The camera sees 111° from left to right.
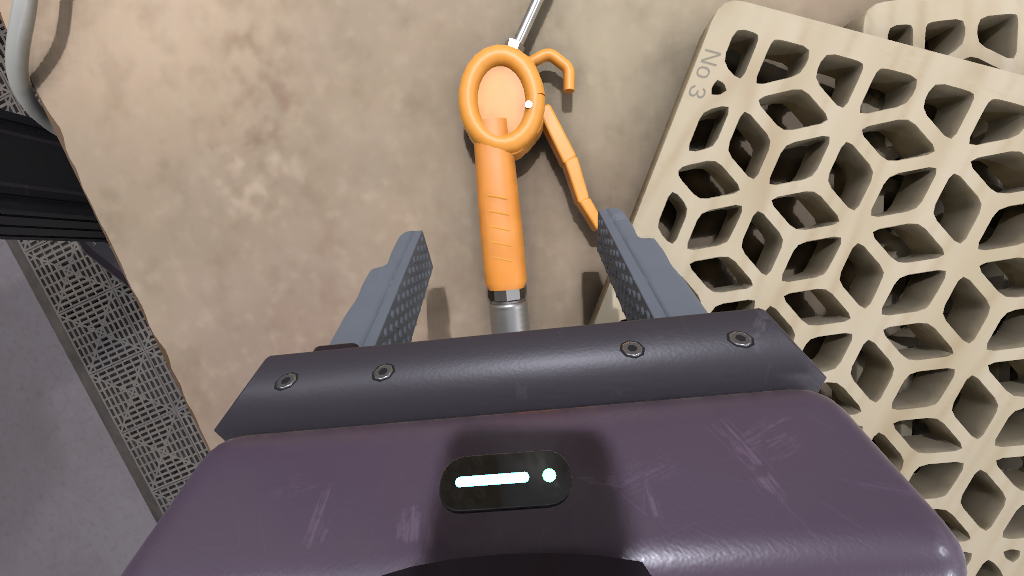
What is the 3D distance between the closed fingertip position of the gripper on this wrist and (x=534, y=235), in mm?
48

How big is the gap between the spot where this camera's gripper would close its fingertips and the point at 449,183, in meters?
0.069

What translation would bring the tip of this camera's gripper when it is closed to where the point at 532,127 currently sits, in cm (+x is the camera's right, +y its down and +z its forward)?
(1.0, -5.9, 1.8)

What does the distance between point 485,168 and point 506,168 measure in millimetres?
11

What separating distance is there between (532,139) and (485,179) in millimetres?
32

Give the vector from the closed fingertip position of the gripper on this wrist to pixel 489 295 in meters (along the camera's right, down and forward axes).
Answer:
(-0.013, 0.026, 0.050)

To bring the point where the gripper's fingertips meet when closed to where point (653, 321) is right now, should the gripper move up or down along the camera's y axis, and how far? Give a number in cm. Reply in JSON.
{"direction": "down", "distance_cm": 2.9}

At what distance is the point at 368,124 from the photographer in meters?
0.206

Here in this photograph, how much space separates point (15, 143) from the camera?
52.3cm

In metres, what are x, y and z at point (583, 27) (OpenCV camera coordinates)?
(0.039, -0.142, 0.196)

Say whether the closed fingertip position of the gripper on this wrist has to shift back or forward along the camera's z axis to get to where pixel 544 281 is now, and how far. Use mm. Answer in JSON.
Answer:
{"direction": "forward", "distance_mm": 48}

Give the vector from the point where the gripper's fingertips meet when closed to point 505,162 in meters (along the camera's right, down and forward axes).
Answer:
(-0.003, -0.042, 0.022)

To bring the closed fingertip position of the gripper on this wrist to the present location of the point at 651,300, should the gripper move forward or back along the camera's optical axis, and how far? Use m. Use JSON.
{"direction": "back", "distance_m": 0.060}

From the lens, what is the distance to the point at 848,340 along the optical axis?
0.582ft

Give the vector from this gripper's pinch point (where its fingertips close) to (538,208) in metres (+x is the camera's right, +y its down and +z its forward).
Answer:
(0.015, -0.024, 0.044)

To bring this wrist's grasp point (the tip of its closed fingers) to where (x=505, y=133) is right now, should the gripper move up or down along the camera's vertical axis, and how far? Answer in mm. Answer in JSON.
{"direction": "up", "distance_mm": 57}

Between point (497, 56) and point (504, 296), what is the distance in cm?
12.0

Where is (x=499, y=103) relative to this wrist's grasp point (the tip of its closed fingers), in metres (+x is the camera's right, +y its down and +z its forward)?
(-0.006, -0.073, 0.021)

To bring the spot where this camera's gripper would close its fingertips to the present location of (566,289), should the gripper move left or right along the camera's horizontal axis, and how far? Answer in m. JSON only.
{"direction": "right", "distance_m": 0.032}

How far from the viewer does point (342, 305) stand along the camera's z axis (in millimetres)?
217
